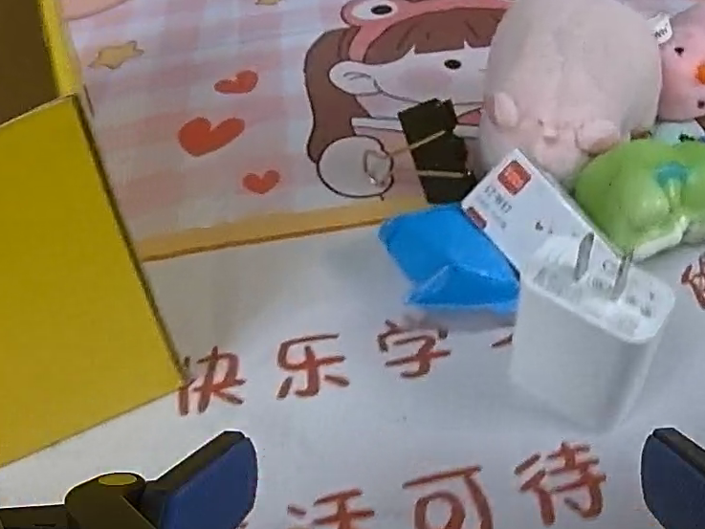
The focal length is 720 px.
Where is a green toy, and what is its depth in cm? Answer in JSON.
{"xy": [660, 192], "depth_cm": 24.6}
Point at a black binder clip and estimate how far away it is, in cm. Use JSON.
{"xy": [435, 149], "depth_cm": 28.5}
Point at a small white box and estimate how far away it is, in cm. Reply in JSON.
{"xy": [521, 202], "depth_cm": 25.4}
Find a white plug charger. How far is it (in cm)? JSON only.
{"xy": [588, 341], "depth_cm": 20.0}
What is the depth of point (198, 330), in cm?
25.2
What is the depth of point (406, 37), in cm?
40.6
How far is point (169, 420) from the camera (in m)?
0.22
